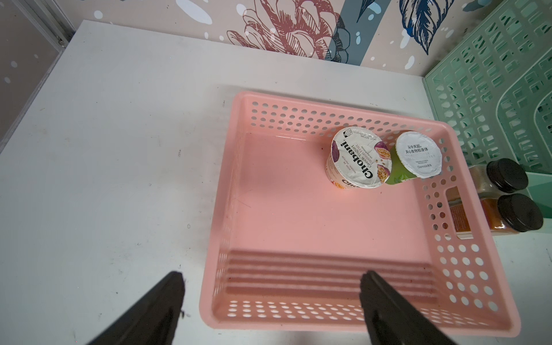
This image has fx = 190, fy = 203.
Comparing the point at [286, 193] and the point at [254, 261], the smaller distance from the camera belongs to the point at [254, 261].
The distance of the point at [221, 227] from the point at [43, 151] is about 31 centimeters.
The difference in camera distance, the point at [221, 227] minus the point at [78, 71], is -14 centimeters.
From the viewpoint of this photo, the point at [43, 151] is 28 centimeters away.
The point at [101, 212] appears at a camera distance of 27 centimeters.
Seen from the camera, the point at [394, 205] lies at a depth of 32 centimeters.
